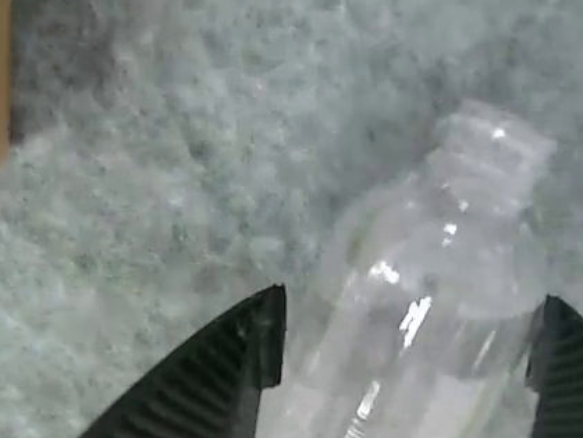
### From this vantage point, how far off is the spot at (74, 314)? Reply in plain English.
Depth: 0.15 m.

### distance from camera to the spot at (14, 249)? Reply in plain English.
It's about 0.15 m away.

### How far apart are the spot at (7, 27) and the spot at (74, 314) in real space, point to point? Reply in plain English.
Around 0.06 m, point to point.

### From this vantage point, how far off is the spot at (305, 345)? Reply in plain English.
0.14 m, roughly.

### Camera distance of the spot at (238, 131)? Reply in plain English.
Looks like 0.13 m.

